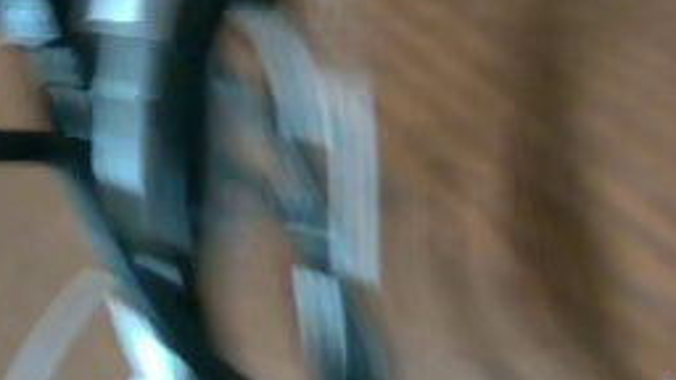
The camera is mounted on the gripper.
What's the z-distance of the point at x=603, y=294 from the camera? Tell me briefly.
I'd say 25.0 cm.
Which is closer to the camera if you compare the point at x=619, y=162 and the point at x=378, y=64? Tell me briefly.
The closer one is the point at x=619, y=162.
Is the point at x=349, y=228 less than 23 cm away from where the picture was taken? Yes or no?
no
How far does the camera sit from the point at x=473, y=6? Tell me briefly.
Somewhere near 30.7 cm.
